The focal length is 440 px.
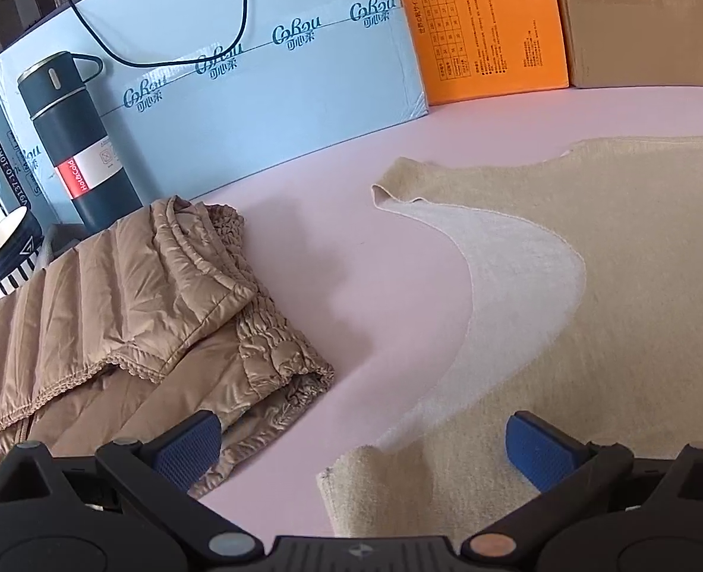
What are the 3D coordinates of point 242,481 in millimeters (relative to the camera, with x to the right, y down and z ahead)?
(-47, 82, 172)

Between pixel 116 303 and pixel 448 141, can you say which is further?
pixel 448 141

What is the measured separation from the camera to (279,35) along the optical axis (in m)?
0.430

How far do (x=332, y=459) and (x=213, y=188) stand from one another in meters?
0.417

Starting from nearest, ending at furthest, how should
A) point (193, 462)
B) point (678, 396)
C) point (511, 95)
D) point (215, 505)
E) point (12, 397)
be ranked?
point (193, 462) → point (678, 396) → point (215, 505) → point (12, 397) → point (511, 95)

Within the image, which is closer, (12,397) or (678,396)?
(678,396)

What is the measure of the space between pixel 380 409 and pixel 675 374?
0.130 metres

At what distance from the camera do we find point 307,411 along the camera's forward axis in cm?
19.6

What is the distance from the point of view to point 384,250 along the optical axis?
0.950ft

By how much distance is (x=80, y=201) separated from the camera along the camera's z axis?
393 millimetres

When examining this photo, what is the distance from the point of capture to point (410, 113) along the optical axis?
1.696 ft

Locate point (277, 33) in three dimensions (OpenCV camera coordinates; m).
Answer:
(-0.082, -0.279, 0.429)

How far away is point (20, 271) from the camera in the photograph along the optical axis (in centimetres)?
39.7

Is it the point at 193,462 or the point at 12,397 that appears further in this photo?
the point at 12,397

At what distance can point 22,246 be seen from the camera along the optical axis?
0.398 metres

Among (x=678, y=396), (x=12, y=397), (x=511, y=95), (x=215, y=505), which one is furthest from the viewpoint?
(x=511, y=95)

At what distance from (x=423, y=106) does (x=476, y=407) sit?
442mm

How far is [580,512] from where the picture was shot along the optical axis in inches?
2.64

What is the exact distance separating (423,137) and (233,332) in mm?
326

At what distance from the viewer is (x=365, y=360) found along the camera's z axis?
21.3 centimetres

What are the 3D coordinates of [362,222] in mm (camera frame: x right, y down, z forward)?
(8, -47, 330)

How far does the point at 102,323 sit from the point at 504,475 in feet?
0.765

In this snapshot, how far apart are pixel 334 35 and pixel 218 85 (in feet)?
0.460
